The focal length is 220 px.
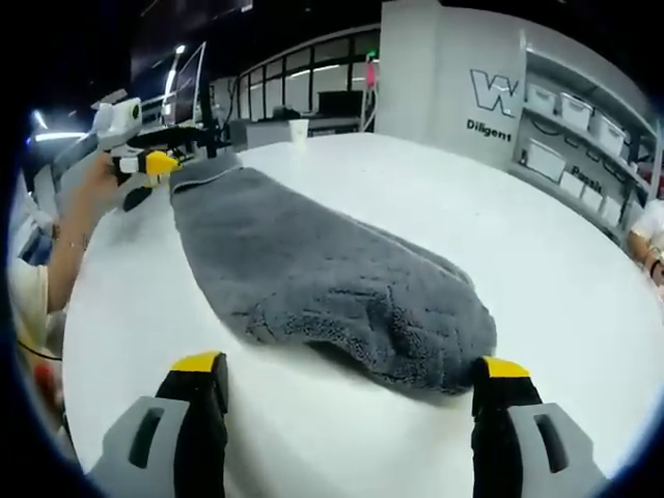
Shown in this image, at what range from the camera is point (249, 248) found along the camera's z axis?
197 millimetres

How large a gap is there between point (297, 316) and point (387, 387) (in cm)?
6.7

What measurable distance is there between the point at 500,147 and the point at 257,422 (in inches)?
104.03

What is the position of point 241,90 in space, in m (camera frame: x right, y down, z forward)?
(-2.967, -4.837, 4.430)

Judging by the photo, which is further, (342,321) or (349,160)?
(349,160)

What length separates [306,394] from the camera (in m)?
0.106

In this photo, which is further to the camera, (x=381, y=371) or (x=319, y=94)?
(x=319, y=94)

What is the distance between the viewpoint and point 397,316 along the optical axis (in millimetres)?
112

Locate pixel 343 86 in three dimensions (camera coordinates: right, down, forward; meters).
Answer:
(-0.006, -2.933, 2.910)

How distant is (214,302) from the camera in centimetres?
14.9

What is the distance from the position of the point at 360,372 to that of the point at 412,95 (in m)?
2.698

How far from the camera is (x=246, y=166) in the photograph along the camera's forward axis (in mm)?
461

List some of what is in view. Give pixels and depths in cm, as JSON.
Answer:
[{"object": "white table", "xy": [498, 228], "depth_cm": 26.7}, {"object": "cup", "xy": [299, 127], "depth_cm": 65.4}, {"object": "grey towel", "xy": [311, 265], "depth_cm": 17.6}]

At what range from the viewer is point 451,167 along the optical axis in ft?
1.729

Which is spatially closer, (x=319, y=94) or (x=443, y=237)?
(x=443, y=237)

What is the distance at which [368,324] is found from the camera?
4.47 inches

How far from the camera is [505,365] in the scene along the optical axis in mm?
76

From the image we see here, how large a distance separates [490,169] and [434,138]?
192.8 cm
